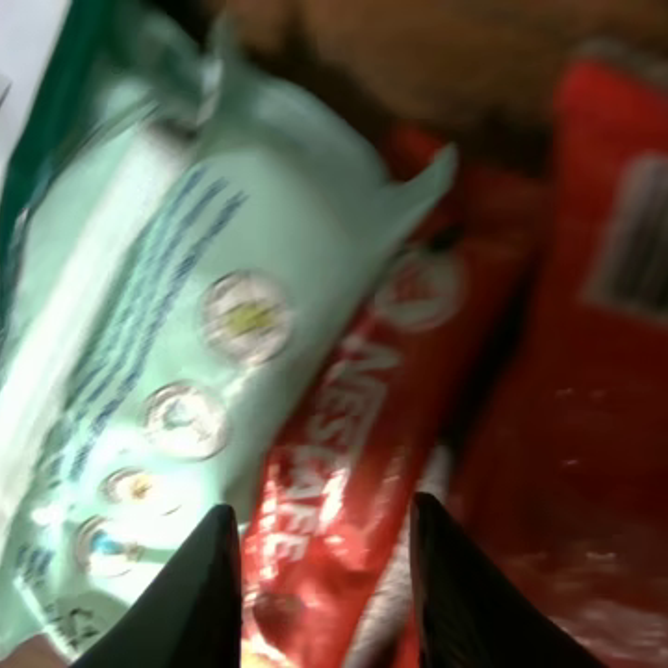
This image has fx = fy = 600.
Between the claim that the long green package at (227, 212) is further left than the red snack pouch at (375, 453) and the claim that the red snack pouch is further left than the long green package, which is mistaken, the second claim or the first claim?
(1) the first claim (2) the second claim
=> 2
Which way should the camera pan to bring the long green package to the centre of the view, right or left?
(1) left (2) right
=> 1
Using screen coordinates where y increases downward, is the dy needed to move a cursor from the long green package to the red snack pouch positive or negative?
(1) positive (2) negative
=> 1
